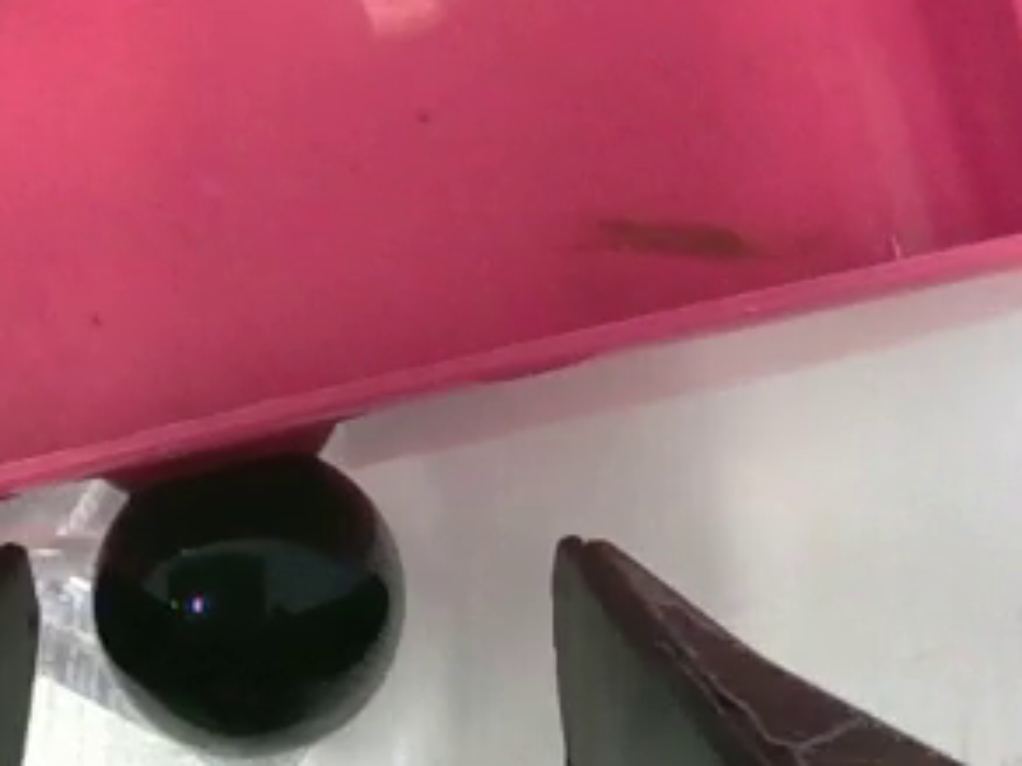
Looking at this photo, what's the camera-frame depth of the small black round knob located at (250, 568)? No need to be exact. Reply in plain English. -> About 0.14 metres.
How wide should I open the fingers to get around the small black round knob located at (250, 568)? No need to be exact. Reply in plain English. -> I'd say 0.03 metres.
